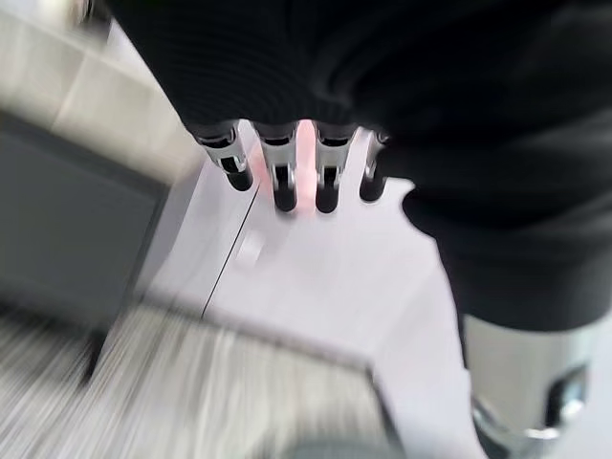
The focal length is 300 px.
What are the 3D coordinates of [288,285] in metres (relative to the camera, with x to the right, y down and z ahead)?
(-0.094, 0.146, 1.109)

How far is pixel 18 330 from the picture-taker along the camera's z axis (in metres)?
0.694

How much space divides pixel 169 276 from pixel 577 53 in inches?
44.85

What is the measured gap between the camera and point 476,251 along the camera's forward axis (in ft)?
0.231

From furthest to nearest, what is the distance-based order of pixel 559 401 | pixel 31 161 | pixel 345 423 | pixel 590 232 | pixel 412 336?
pixel 412 336, pixel 345 423, pixel 31 161, pixel 559 401, pixel 590 232

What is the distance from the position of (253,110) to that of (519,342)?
0.100m

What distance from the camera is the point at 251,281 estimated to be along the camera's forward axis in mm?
1083

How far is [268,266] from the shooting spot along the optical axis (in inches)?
42.06

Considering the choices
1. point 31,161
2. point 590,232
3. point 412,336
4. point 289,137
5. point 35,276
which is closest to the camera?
point 590,232

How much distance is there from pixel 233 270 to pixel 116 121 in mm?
628

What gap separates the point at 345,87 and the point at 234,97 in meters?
0.035

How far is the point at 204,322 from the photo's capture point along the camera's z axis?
3.285ft

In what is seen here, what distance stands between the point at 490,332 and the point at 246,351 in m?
0.996

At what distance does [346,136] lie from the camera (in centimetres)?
13.1

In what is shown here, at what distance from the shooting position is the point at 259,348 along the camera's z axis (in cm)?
102.6

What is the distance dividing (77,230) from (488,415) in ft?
2.216

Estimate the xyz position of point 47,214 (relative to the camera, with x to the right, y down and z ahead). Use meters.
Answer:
(-0.474, -0.056, 0.532)

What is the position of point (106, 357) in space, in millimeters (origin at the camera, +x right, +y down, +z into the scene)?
(-516, 277, 748)

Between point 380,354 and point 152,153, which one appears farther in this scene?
point 380,354

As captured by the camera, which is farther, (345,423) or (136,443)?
(345,423)

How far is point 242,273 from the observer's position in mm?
1065

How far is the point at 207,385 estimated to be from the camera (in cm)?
81.5

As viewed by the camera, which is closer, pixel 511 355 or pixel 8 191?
pixel 511 355
